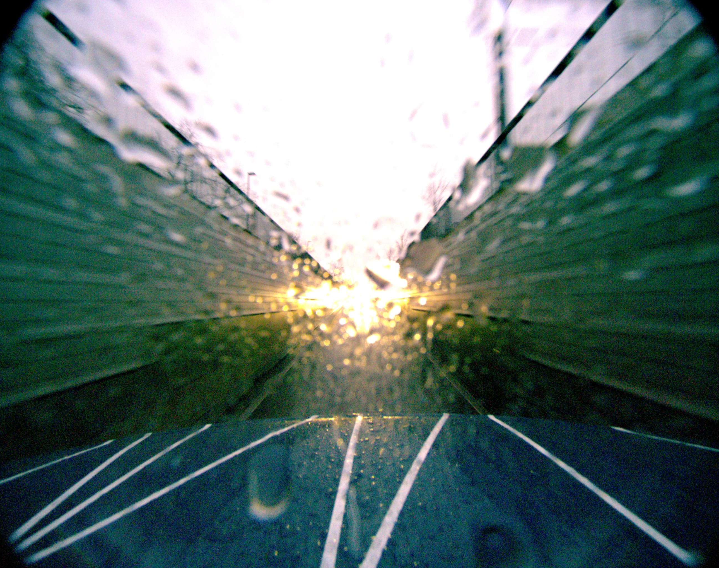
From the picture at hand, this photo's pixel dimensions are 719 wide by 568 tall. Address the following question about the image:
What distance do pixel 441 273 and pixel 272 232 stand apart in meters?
5.67

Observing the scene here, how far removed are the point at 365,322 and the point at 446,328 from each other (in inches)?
200

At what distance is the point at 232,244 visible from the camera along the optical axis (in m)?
5.41

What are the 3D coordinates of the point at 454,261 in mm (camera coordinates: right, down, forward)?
(2161, -512, 5730)

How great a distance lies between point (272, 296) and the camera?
7743 mm

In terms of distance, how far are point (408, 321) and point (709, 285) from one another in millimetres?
9388

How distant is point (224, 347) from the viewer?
499cm

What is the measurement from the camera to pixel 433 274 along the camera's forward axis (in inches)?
291

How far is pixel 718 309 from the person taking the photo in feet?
4.84

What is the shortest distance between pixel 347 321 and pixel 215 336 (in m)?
7.40

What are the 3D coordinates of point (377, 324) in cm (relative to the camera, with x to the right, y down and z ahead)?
(76, 169, 1063)

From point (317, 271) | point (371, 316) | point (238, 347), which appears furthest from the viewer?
point (317, 271)

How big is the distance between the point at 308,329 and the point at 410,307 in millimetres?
4444

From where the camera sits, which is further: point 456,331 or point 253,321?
point 253,321

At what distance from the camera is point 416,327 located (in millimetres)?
9368

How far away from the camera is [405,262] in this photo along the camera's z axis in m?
13.6

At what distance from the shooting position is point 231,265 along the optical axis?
5.46 metres

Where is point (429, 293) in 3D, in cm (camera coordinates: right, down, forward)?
(220, 31, 787)

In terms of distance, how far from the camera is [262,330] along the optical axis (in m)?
6.87

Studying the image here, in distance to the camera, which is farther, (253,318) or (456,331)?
(253,318)

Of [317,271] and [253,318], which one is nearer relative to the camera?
[253,318]

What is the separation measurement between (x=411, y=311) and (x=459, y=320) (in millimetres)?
5458

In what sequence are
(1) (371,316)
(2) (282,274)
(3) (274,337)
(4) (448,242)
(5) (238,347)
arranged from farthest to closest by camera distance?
(1) (371,316)
(2) (282,274)
(3) (274,337)
(4) (448,242)
(5) (238,347)
